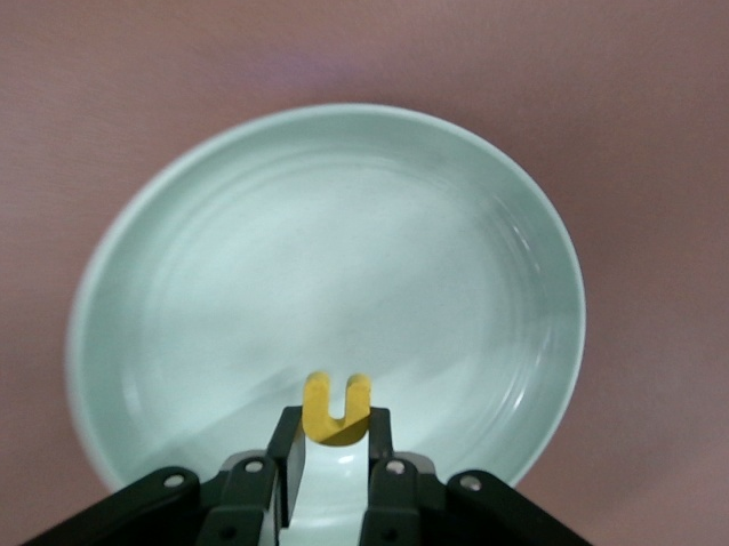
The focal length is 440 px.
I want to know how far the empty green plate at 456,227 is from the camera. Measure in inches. 7.2 inches
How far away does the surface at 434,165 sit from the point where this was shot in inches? 6.6 inches
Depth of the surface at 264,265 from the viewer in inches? 6.9 inches
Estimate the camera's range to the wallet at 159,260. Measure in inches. wallet not found
